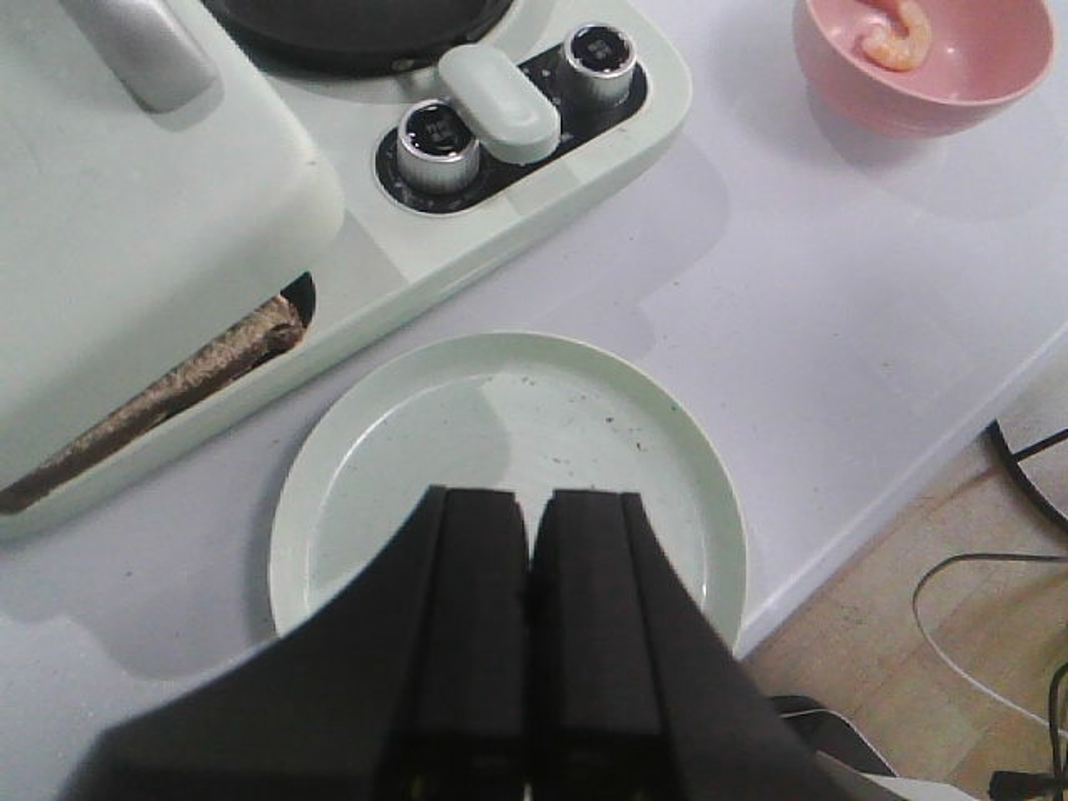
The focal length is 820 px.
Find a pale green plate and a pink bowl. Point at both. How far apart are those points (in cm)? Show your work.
Pale green plate: pixel (531, 416), depth ~ 35.8 cm
Pink bowl: pixel (992, 45), depth ~ 45.4 cm
Offset in the image plane ~ 32.1 cm
Depth offset = 45.4 - 35.8 = 9.6 cm
Straight-line distance = sqrt(offset in the image plane**2 + depth offset**2) = sqrt(32.1**2 + 9.6**2) = 33.5 cm
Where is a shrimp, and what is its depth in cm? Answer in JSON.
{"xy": [891, 50], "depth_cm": 47.1}
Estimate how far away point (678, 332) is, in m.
0.392
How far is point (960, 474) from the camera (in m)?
1.270
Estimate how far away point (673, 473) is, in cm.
35.3
